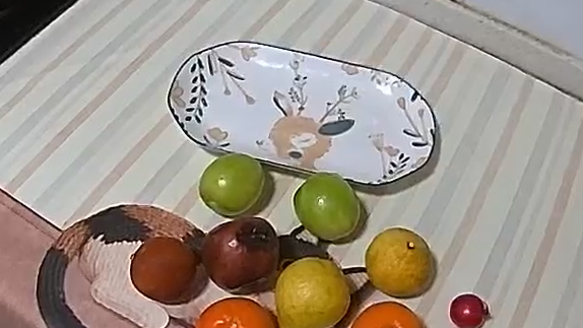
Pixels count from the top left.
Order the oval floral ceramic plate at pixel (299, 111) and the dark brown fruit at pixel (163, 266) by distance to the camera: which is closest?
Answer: The dark brown fruit.
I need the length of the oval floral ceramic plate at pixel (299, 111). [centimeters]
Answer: 27.9 centimeters.
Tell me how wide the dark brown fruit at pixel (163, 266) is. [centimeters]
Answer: 5.7 centimeters.
